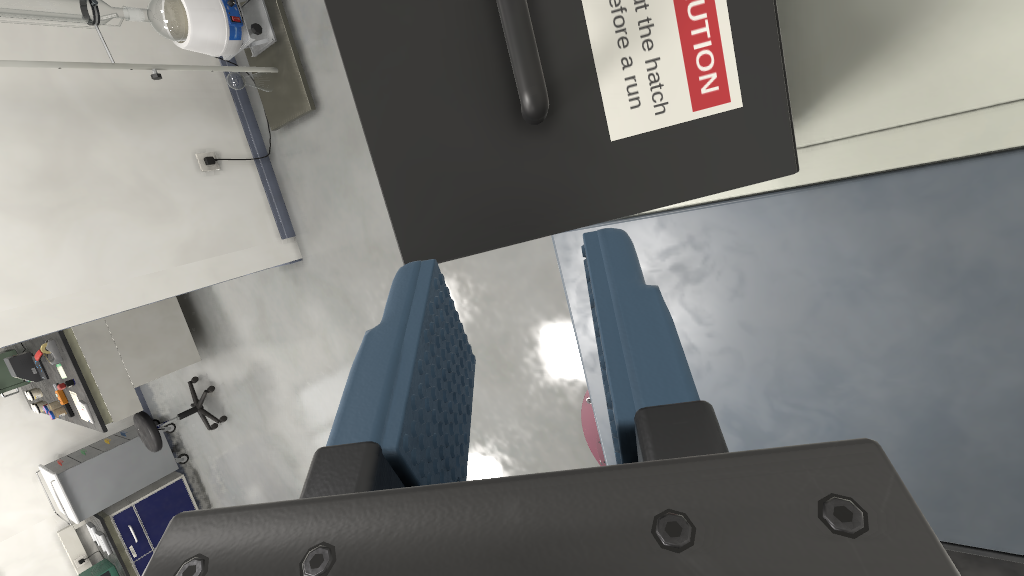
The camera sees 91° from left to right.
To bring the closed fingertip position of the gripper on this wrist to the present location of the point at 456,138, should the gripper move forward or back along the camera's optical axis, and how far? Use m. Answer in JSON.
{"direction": "forward", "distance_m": 0.072}

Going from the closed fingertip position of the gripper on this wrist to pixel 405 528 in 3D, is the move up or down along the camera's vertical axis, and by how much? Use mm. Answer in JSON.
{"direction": "down", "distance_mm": 26}

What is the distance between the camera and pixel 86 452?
4500mm

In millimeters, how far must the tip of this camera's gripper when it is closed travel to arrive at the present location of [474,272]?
1922

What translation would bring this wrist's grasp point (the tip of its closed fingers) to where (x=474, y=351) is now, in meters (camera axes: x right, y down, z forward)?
(-0.164, 0.269, 2.056)

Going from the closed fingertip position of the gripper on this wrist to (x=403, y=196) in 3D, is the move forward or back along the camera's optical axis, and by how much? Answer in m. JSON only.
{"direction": "forward", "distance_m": 0.077}

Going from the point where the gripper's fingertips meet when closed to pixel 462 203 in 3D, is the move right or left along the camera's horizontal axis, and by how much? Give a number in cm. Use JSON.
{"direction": "left", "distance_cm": 2.3}

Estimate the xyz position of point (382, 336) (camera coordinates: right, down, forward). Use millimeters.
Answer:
(-26, 10, 103)

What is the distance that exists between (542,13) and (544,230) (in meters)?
0.08

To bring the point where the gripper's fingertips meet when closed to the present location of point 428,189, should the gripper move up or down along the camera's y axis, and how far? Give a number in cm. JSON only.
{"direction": "up", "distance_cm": 4.4}

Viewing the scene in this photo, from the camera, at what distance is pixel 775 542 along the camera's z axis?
0.05 meters

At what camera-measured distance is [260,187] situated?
2575mm

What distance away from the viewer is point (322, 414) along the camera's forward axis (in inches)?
123.27

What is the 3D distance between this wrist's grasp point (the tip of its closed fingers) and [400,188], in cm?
10.1

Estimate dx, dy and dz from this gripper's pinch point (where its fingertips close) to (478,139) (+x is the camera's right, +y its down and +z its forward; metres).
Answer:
(-0.016, -0.063, 0.071)

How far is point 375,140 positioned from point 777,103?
158 mm

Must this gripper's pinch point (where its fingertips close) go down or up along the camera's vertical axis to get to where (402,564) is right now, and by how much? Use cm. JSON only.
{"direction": "down", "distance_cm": 2.9}

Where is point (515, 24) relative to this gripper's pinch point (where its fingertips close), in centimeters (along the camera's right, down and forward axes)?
(-0.2, -9.2, 3.9)

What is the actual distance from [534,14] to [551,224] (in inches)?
3.13

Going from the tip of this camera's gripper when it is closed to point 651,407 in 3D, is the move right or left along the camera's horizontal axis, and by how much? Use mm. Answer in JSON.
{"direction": "right", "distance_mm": 18}
